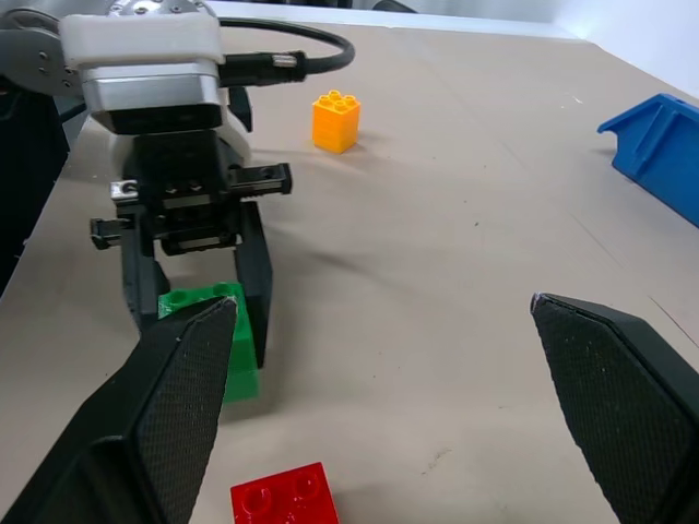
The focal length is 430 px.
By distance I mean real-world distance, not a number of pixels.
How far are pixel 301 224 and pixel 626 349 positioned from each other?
0.736 ft

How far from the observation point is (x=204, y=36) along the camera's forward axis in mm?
135

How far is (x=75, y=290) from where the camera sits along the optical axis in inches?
8.76

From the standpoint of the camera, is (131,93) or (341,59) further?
(341,59)

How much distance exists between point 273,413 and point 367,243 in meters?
0.124

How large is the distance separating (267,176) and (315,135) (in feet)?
0.578

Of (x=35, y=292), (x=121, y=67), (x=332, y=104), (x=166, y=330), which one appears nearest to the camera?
(x=166, y=330)

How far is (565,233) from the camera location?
12.22 inches

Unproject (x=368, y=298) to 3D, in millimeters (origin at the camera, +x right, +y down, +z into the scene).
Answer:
(13, 20, 237)

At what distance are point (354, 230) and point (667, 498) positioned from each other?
0.749ft

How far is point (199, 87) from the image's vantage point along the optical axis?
0.453 ft

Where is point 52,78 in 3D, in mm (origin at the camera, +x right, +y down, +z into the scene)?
(-153, -96, 224)

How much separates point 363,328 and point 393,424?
5.3 cm

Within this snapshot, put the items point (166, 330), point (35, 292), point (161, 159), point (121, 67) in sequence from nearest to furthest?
point (166, 330) → point (121, 67) → point (161, 159) → point (35, 292)

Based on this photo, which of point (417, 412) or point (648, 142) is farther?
point (648, 142)

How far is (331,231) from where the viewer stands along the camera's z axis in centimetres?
27.6

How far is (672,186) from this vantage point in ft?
1.167

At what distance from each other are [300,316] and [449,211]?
145 mm

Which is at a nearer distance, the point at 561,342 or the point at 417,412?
the point at 561,342

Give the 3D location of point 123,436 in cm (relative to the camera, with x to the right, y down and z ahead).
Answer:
(-2.9, 2.3, 5.5)

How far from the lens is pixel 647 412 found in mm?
65

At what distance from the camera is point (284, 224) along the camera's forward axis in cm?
27.7

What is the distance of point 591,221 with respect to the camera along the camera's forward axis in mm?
326
